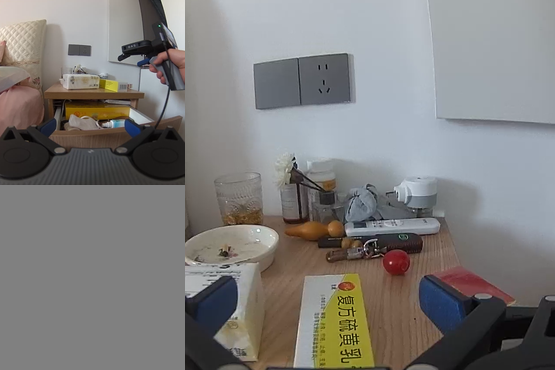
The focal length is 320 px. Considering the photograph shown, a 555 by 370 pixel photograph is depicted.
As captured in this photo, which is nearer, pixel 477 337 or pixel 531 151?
pixel 477 337

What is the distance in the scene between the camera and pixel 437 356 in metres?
0.062

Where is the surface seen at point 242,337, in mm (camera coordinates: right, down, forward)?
(-90, 110, 202)

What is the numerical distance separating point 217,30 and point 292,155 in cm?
29.5

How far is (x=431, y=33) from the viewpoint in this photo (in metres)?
0.478

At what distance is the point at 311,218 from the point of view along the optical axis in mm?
513

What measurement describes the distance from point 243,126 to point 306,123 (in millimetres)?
119

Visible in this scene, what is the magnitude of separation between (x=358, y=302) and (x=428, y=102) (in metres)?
0.363

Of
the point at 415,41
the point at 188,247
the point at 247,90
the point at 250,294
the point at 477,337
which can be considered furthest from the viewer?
the point at 247,90

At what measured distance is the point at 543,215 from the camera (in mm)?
531

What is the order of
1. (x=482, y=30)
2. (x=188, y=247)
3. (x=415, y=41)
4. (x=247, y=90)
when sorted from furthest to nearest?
(x=247, y=90), (x=415, y=41), (x=482, y=30), (x=188, y=247)

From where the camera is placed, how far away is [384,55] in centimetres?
49.6

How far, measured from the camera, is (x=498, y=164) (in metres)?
0.521

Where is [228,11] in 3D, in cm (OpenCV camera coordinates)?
(-24.8, -32.7, 49.3)

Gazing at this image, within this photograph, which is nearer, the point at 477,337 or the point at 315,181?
the point at 477,337

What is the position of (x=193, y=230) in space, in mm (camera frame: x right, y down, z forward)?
(-368, 94, 602)

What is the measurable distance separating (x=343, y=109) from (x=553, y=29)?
38.9 centimetres

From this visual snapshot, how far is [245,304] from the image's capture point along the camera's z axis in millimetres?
212

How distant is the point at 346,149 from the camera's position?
0.541 metres

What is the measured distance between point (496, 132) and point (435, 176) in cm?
12.8

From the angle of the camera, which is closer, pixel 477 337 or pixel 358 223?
pixel 477 337

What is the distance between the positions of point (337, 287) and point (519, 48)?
1.460 feet

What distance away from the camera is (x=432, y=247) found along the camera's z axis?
0.433m
